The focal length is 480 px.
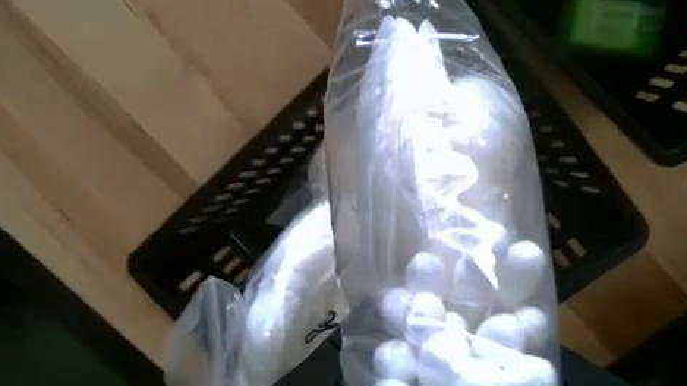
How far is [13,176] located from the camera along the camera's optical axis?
24.1cm

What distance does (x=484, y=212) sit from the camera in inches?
2.66

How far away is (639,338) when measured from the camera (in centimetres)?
20.3

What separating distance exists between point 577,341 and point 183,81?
0.215 m

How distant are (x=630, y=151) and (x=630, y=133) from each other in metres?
0.057

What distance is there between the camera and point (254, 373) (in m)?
0.135

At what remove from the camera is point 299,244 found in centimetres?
15.2

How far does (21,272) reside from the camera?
253 millimetres

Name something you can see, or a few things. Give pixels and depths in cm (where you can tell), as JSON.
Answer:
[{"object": "clear bag", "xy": [440, 244]}, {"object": "black tray", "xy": [257, 184], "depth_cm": 18.3}]

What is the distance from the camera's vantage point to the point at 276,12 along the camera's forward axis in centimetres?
20.4

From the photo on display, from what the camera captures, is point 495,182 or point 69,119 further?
point 69,119

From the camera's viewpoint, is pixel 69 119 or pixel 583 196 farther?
pixel 69 119

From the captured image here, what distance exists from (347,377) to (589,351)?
0.632 feet

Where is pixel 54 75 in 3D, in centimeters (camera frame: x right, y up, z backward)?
(-13.0, 5.3, -22.6)

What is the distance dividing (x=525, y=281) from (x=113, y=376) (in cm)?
25.8

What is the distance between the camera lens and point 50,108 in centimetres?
23.0

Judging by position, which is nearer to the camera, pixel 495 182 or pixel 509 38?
pixel 495 182

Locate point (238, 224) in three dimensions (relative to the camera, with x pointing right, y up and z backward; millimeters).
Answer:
(-41, -13, -191)
